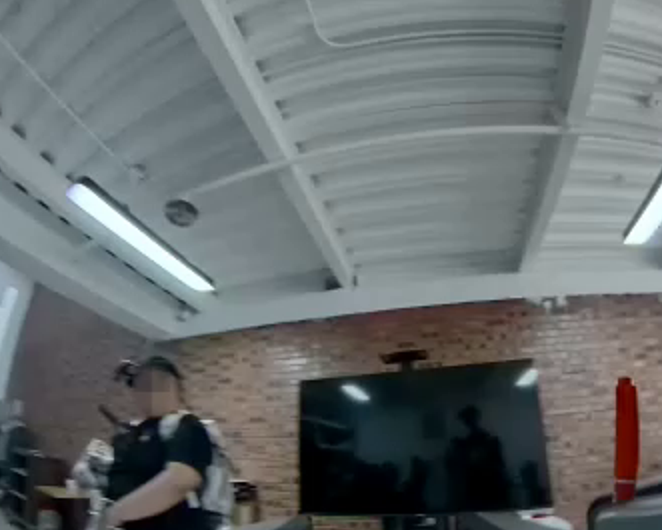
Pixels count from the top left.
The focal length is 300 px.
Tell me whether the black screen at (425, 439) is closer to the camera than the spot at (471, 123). yes
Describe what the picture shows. A person in a dark cap and dark top stands at the left of a brick-walled room, with a large dark screen near the middle, a red pen-like object at the right and long lights on the white ceiling.
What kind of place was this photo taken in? It was taken indoors, in a room with brick walls and a white ribbed ceiling with exposed beams.
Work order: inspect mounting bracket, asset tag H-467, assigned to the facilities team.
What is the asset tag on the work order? H-467
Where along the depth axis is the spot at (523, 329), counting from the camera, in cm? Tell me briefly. 263 centimetres from the camera.
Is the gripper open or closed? It can't be told from this photo, as the gripper's jaws aren't clearly in view.
